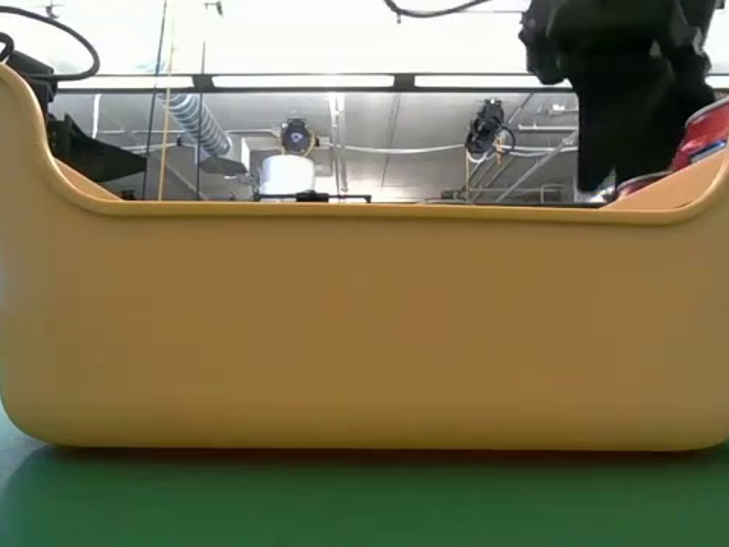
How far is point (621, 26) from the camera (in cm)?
25.0
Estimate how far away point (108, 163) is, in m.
0.467
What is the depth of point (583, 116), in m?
0.298
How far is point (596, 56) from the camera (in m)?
0.276
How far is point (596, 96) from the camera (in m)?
0.296
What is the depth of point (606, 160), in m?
0.295
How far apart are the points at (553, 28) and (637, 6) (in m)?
0.041
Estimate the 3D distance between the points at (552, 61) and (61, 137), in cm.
40.7
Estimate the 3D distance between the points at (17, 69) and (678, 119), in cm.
54.0
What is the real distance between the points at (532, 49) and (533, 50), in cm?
0.2
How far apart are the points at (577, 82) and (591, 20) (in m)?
0.042
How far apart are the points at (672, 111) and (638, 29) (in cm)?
15.0
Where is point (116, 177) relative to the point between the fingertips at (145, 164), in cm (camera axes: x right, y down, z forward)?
-2.5, 1.4, -0.8
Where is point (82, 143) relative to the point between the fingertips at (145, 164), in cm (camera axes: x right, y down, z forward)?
-4.2, -1.2, -3.7
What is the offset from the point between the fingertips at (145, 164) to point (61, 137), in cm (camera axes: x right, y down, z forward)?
-4.9, -1.1, -5.9
